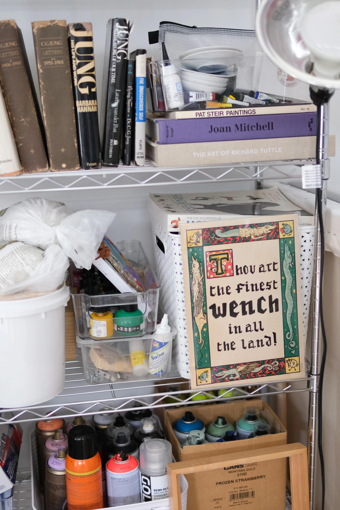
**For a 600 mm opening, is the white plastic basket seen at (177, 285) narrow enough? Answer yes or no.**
Yes.

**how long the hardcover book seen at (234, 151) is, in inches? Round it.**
Around 12 in long.

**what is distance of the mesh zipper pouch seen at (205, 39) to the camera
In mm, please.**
Roughly 1107 mm.

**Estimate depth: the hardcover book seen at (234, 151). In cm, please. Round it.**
102 cm, roughly.

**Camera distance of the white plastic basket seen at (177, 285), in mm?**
Its depth is about 1068 mm.

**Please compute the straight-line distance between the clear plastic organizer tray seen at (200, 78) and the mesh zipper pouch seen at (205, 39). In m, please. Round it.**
It's about 0.11 m.

